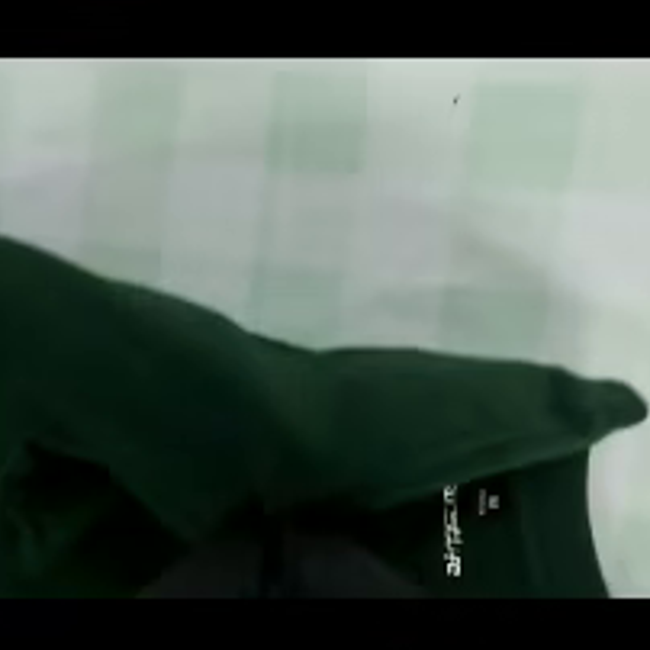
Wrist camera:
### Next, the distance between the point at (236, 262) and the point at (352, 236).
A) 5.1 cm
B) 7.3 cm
A) 5.1 cm

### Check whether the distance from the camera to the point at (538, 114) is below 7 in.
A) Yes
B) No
B) No

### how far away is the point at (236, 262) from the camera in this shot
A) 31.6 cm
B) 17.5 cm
A) 31.6 cm

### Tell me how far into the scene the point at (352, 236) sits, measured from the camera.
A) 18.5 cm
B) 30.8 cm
B) 30.8 cm

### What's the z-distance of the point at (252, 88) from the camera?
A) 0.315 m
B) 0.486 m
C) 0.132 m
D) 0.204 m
A) 0.315 m

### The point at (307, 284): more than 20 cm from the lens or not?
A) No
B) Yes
B) Yes

